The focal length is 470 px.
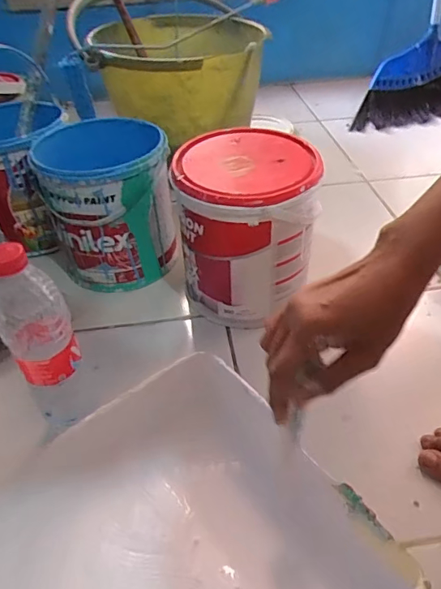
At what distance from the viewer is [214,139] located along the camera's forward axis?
1.961 feet

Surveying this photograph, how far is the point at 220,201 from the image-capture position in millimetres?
497

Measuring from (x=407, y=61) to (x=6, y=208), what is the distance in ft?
3.29

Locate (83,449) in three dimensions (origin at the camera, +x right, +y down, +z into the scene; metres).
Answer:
(-0.127, 0.143, 0.434)

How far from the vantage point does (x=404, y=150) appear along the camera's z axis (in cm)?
111.6

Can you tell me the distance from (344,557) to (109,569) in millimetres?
189

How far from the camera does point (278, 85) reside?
131.1 centimetres

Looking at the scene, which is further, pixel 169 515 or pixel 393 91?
pixel 393 91

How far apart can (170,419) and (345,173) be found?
658 millimetres

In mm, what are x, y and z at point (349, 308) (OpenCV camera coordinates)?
(84, 9, 306)

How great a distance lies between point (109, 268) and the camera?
657mm

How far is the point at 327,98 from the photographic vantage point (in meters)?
1.32

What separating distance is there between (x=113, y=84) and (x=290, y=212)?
45.2 cm

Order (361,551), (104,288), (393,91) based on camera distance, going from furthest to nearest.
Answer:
(393,91)
(104,288)
(361,551)

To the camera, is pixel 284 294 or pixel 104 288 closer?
pixel 284 294

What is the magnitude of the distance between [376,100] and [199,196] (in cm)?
83.5

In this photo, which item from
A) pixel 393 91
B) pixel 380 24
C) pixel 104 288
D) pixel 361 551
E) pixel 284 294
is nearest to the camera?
pixel 361 551

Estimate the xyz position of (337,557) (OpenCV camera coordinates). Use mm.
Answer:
(94, 210, 374)

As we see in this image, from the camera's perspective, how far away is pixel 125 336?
61.3 cm

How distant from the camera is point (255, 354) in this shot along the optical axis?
22.65 inches

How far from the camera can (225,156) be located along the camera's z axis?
56.9 centimetres

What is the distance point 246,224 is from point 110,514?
31.4cm
